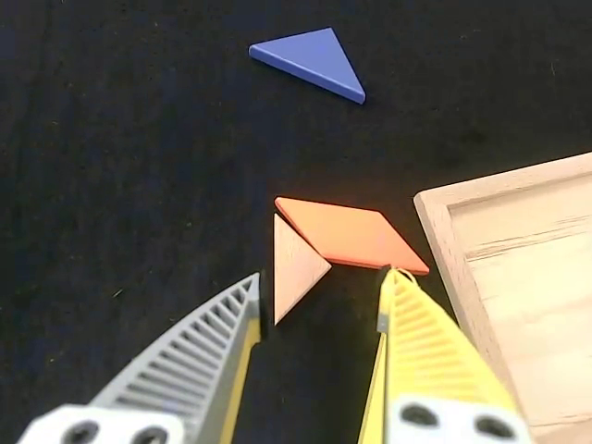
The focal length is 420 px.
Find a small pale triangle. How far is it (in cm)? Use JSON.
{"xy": [294, 266], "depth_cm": 17.8}
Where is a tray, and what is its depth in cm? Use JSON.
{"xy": [518, 267], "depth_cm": 19.6}
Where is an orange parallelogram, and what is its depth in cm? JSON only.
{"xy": [351, 234], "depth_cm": 18.9}
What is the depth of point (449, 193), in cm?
20.4
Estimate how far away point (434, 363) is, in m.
0.090
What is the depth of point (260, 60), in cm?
22.4
